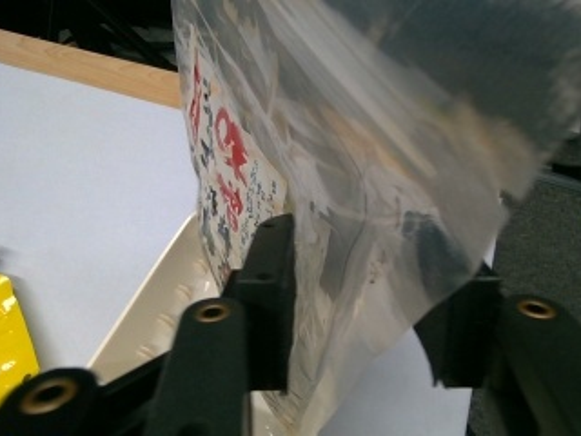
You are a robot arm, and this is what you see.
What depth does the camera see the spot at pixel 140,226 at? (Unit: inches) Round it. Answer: 14 inches
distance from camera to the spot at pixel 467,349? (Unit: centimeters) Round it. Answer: 7 centimeters
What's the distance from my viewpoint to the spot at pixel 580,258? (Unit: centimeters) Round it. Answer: 99 centimeters
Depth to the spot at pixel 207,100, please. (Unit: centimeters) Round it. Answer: 17 centimeters
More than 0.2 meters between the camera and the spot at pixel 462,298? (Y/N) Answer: N
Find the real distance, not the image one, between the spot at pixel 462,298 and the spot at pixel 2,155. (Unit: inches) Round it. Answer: 19 inches
